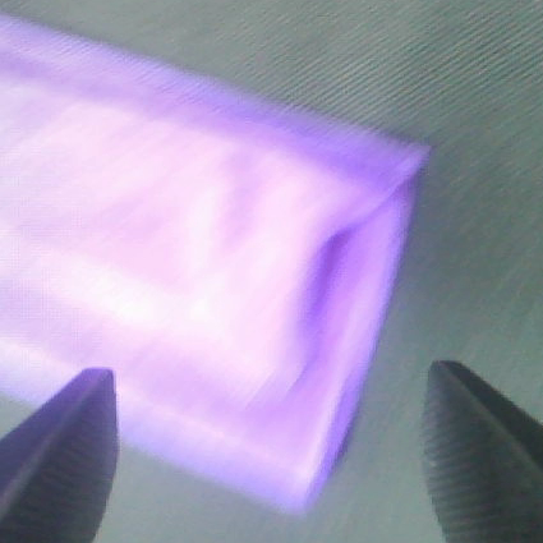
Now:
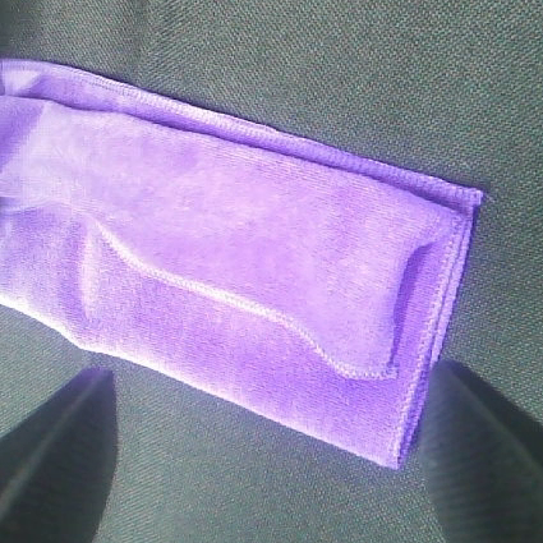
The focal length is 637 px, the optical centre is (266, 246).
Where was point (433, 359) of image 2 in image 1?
[365, 359]
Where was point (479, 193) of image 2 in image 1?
[424, 152]
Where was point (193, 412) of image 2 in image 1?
hidden
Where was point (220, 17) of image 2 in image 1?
out of view
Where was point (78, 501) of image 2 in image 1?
on the gripper
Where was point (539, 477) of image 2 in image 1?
on the gripper
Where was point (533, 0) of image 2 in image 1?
out of view
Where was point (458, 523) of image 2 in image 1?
on the gripper
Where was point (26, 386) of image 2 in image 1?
out of view
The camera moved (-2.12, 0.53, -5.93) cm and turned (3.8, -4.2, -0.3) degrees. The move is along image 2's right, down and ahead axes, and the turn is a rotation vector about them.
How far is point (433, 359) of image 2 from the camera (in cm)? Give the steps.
Match in image 1: (365, 359)
Lens distortion: small
Without the rotation = (365, 359) rotated by (-3.8, 4.2, 0.3) degrees = (415, 406)
Disparity in y = 406 − 359 = 47 px
Pixels from centre = 406 − 246 = 160 px
Depth = (focal length × move down − pixels from centre × move ahead) / disparity = (637 × 0.53 − 160 × (-5.93)) / 47 = (337.61 − (-948.8)) / 47 = 1286.41 / 47 = 27.4 cm
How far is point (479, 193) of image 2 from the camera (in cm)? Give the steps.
Match in image 1: (424, 152)
Lens distortion: small
Without the rotation = (424, 152) rotated by (-3.8, 4.2, 0.3) degrees = (474, 194)
Disparity in x = 474 − 479 = -5 px, too small to triangulate
Depth ≈ 25.8 cm
